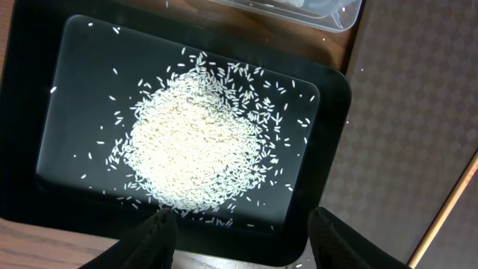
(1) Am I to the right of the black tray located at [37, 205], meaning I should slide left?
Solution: yes
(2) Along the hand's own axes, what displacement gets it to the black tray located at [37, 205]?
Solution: 7.0 inches to the left / 3.0 inches down / 3.6 inches forward
